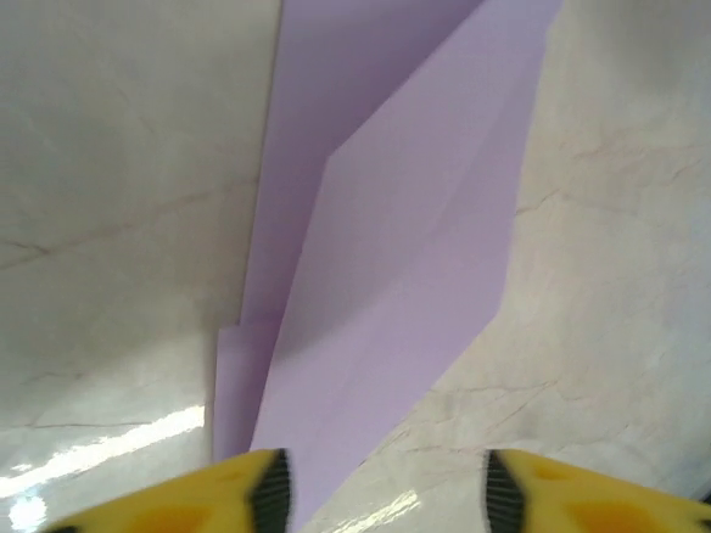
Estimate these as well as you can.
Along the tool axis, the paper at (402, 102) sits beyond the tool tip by 0.085 meters.
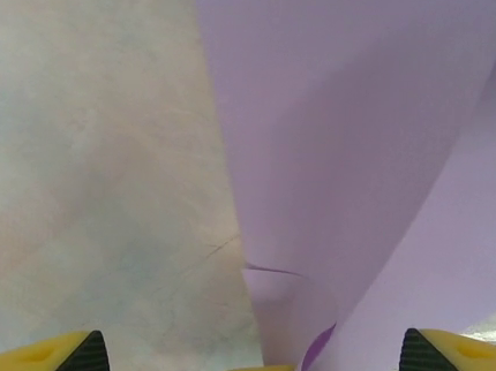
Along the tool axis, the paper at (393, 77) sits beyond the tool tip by 0.052 meters.
